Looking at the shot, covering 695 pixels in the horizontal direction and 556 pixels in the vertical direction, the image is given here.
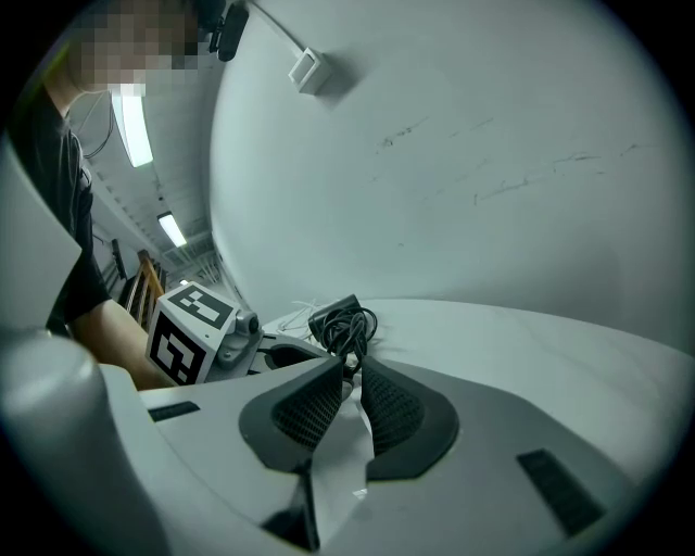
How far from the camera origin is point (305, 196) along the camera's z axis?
44.1 cm

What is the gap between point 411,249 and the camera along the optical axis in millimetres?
313

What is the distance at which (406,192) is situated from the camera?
0.268 m

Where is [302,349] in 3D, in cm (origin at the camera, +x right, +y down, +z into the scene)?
(-5.4, 8.6, 18.1)

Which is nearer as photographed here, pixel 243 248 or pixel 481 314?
pixel 481 314

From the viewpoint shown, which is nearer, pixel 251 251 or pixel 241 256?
pixel 251 251

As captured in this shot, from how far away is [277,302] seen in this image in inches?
45.58

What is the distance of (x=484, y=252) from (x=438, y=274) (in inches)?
3.77

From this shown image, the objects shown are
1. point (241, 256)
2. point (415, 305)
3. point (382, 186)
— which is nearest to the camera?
point (382, 186)

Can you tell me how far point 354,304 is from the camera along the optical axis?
0.315 m

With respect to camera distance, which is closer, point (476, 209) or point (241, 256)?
point (476, 209)

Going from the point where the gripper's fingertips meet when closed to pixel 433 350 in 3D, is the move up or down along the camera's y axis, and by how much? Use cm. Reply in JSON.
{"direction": "down", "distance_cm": 5.3}

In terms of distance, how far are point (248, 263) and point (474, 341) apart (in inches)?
59.88

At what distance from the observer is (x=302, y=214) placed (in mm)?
491

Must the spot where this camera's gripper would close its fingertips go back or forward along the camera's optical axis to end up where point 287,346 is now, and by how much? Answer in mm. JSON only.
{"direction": "forward", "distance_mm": 69}

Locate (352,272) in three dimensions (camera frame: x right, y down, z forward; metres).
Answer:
(0.012, -0.013, 0.461)

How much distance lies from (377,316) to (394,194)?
0.851 feet

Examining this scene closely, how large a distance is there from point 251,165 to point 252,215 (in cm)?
27.3

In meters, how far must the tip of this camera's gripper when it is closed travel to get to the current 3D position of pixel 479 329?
0.215

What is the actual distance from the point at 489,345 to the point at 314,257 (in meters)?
0.517

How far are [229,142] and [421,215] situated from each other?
1.062 meters

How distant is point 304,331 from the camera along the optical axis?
45.2 cm

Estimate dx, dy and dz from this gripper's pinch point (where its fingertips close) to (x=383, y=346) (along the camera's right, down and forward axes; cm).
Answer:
(6.9, 7.0, 16.3)

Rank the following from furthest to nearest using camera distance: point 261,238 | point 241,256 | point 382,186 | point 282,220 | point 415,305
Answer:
point 241,256
point 261,238
point 282,220
point 415,305
point 382,186

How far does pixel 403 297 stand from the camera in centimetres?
37.8

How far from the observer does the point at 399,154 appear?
24.2 cm

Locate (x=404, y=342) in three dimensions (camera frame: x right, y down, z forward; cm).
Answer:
(9.4, 11.0, 25.5)
